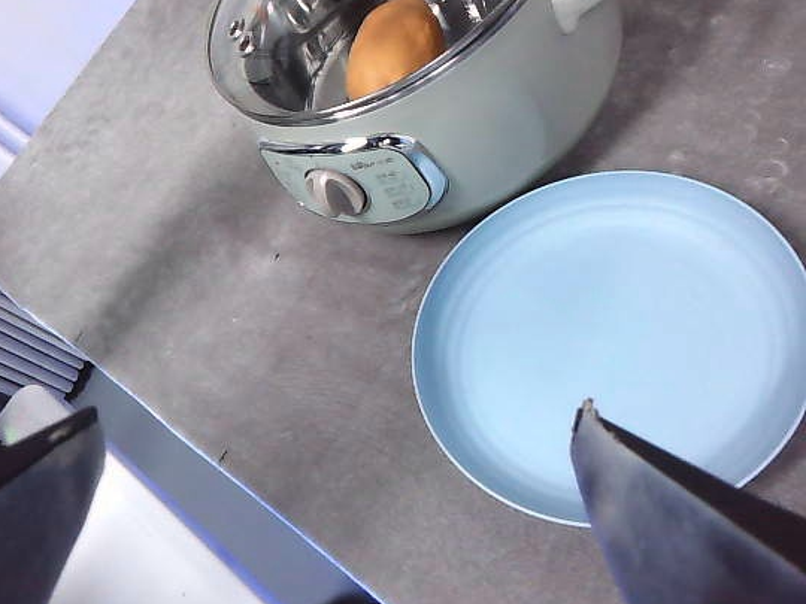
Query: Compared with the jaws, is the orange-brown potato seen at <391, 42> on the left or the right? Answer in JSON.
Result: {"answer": "right"}
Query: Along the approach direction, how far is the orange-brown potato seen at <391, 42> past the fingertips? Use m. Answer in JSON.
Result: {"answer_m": 0.33}
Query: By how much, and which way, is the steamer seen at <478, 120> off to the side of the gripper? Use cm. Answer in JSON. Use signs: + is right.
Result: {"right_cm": 8}
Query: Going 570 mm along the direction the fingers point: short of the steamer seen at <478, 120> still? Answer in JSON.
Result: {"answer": false}
